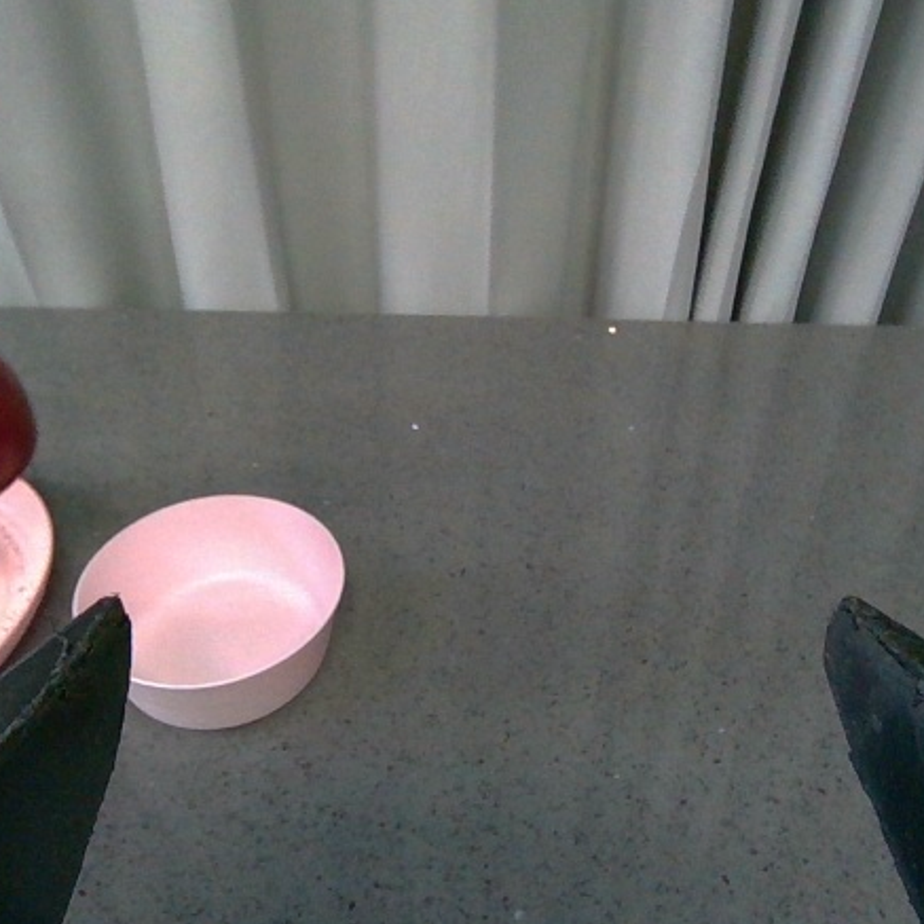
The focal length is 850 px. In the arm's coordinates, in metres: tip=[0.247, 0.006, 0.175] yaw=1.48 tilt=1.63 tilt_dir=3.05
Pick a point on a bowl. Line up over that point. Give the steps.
Bowl: pixel (227, 582)
Spot straight below the gripper: below the picture
Error right in the picture ≈ -0.111 m
Error up in the picture ≈ 0.283 m
Picture right, in the arm's axes = (cos(yaw), sin(yaw)) = (cos(1.48), sin(1.48)) = (0.091, 0.996)
Picture up, in the arm's axes = (-sin(yaw), cos(yaw)) = (-0.996, 0.091)
Move = error right · picture right + error up · picture up = -0.111 · (0.091, 0.996) + 0.283 · (-0.996, 0.091) = (-0.292, -0.085) m
New position = tip + move = (0.247, 0.006) + (-0.292, -0.085) = (-0.045, -0.079) m
Distance to move = √((-0.292)² + (-0.085)²) = 0.304 m
Already lined up (within 0.02 m)? 0.304 ≥ 0.02, so no
